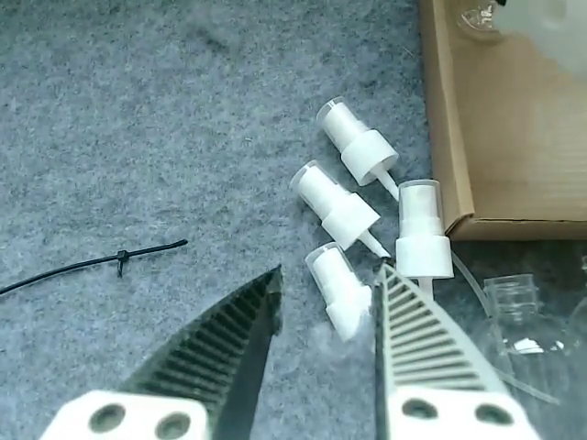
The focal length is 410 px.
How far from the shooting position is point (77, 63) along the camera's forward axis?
24.9cm

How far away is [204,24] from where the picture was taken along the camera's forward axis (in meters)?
0.243

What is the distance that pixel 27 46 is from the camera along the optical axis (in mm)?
258

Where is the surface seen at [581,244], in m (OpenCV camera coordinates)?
(0.128, 0.011, 0.184)

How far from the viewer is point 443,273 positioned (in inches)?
6.47

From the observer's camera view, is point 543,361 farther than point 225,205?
No

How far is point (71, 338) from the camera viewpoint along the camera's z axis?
0.205 metres

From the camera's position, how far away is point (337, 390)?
0.182 m

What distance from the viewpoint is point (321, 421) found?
0.591 ft

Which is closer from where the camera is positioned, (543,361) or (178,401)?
(178,401)

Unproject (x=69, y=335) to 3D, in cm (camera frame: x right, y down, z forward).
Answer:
(-11.1, 5.7, 20.6)

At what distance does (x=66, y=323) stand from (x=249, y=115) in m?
0.142

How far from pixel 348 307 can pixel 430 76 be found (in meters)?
0.115

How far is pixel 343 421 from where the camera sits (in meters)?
0.179

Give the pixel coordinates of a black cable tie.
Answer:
(122,255)

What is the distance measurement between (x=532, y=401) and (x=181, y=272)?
0.544 ft

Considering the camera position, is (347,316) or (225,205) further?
(225,205)

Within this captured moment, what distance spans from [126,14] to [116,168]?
10.1cm
